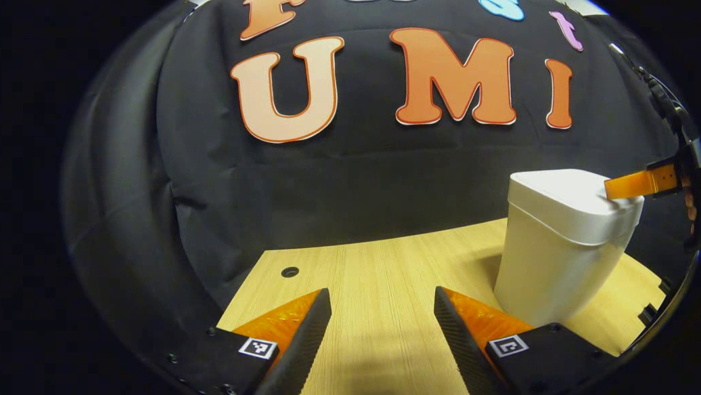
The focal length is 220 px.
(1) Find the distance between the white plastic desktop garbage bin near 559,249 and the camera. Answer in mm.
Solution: The depth is 149 millimeters.
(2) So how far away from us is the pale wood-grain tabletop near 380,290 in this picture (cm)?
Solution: Somewhere near 41.7 centimeters.
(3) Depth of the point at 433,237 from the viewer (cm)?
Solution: 58.3 centimeters, roughly.
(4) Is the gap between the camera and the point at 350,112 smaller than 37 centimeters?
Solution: nope
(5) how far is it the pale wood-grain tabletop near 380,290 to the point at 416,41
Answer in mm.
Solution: The distance is about 661 millimeters.
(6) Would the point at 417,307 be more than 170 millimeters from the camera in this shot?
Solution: yep
